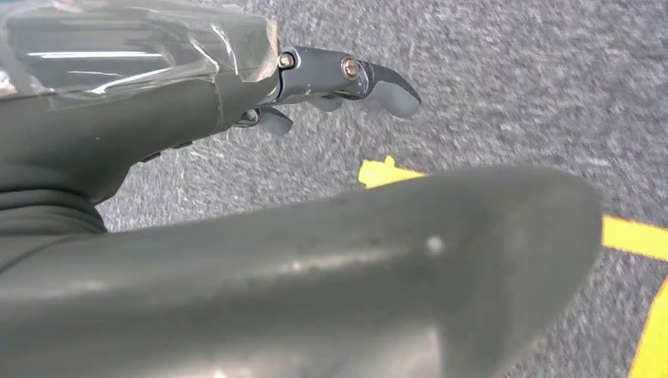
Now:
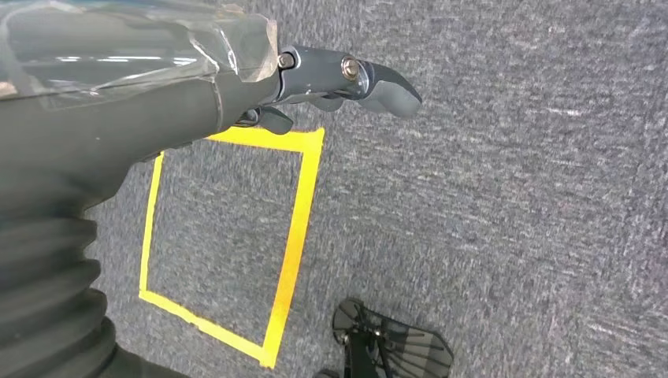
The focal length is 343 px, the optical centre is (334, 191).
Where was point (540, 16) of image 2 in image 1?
out of view
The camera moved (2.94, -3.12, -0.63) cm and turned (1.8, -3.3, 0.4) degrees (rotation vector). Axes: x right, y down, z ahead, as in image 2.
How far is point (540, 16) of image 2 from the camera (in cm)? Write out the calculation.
Match in image 1: out of view, so can't triangulate
Depth by eye: about 43.0 cm
